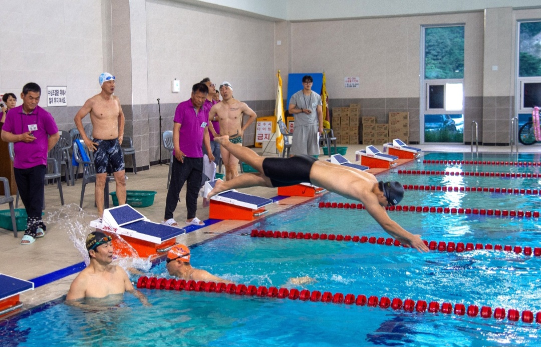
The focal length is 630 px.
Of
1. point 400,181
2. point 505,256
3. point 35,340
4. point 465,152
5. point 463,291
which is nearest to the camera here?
point 35,340

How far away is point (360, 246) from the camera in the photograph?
6535 mm

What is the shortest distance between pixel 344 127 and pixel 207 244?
12449 millimetres

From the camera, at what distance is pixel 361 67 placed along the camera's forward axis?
60.2ft

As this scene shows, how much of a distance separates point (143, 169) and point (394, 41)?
28.7ft

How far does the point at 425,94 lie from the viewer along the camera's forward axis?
59.1 feet

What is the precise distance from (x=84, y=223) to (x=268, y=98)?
1184cm

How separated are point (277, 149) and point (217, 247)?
28.3 ft

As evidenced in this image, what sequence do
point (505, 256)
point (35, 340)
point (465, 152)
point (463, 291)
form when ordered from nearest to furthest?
point (35, 340) < point (463, 291) < point (505, 256) < point (465, 152)

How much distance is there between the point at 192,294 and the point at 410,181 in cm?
662

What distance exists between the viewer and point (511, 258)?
6.01 m

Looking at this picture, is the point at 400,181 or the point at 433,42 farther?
the point at 433,42

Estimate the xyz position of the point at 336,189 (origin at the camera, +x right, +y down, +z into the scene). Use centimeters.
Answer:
(51, 12, 489)

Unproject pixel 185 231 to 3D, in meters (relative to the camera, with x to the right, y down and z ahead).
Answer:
(-0.83, 0.56, 6.11)

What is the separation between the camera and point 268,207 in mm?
8461

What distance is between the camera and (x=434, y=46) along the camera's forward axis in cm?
1780

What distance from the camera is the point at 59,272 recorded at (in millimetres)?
5336

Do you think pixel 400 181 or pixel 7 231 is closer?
pixel 7 231

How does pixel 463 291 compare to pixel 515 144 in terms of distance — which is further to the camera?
pixel 515 144

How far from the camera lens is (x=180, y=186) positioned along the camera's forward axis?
23.4 ft

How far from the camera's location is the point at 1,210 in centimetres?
786

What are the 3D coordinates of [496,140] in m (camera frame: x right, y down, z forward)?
(6.09, -0.88, 17.03)

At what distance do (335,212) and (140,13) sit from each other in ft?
21.6
